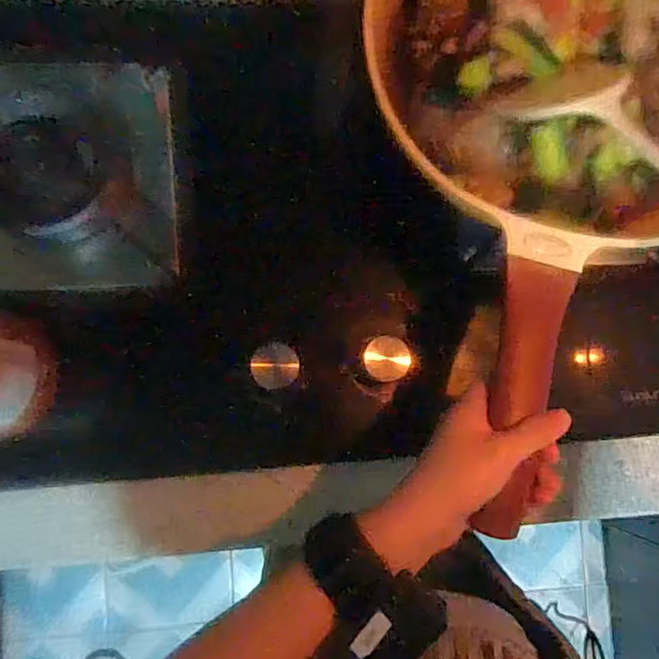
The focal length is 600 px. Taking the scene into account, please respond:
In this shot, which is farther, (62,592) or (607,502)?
(62,592)

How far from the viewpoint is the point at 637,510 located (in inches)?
21.07

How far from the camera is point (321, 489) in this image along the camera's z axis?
0.538 meters

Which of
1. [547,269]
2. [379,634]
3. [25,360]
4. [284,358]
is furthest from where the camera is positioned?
[284,358]

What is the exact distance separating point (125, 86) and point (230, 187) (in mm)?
119

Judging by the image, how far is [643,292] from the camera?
57.4 centimetres

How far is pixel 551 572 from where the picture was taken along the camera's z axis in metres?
1.203

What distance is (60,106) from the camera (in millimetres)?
527

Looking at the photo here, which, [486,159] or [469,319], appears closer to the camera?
[486,159]

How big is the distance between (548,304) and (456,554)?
0.476 meters

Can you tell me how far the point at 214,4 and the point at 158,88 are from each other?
0.090 m

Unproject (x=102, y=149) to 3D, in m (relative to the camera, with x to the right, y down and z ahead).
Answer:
(-0.188, -0.149, 0.526)

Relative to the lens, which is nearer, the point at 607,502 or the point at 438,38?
the point at 438,38

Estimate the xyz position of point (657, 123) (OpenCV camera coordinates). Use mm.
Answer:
(262, -162, 467)

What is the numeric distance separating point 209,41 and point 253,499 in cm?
40.8

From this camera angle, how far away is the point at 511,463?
1.130 ft

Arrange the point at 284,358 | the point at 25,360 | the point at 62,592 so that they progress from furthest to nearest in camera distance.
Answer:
the point at 62,592 > the point at 284,358 > the point at 25,360

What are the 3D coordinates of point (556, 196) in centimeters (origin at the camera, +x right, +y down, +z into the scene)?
(18.2, -10.4, 46.9)

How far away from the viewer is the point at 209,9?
0.549m

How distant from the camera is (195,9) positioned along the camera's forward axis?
0.547 meters

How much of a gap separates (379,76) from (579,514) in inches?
16.35

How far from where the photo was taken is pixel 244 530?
53.4cm

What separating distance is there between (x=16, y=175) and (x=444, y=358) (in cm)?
39.0
